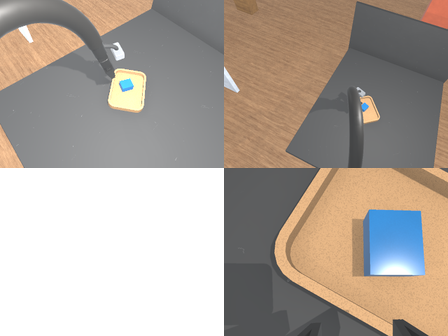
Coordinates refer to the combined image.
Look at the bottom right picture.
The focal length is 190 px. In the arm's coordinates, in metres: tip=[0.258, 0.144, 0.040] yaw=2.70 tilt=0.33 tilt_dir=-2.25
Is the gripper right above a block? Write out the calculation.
Block: at (393, 243)
Spot straight below the gripper: (345, 313)
Gap right in the picture ≈ 0.033 m
Gap up in the picture ≈ 0.049 m
Picture right, in the arm's axes = (cos(yaw), sin(yaw)) = (cos(2.70), sin(2.70)) = (-0.904, 0.427)
Picture up, in the arm's axes = (-sin(yaw), cos(yaw)) = (-0.427, -0.904)
Move = gap right × picture right + gap up × picture up = 0.033 × (-0.904, 0.427) + 0.049 × (-0.427, -0.904) = (-0.051, -0.030) m
Goal = tip + move = (0.258, 0.144) + (-0.051, -0.030) = (0.207, 0.114) m
Length of the move = √((-0.051)² + (-0.030)²) = 0.059 m
Lined up (within 0.02 m)? 0.059 ≥ 0.02, so no
